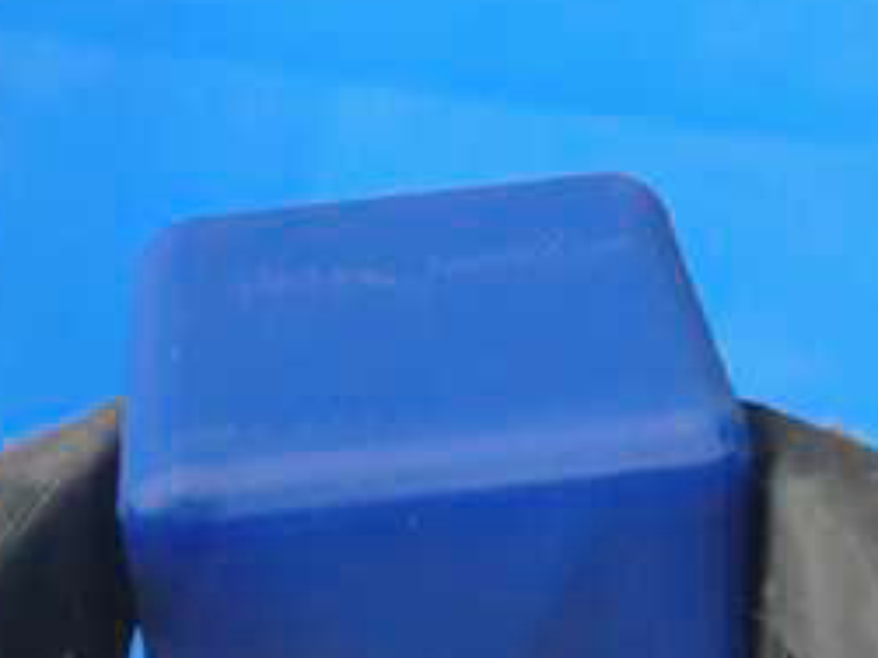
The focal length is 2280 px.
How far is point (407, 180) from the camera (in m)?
0.524
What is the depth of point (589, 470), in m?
0.131
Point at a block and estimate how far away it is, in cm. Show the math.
Position in the image: (435, 554)
Edges: (133, 586), (751, 511)
Size in the image = √((751 - 133)² + (586 - 511)²) = 623 px
Physical size ≈ 3.7 cm
Depth = focal length × physical size / size in the image = 2280 × 3.7 / 623 = 13.5 cm
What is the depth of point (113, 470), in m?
0.139
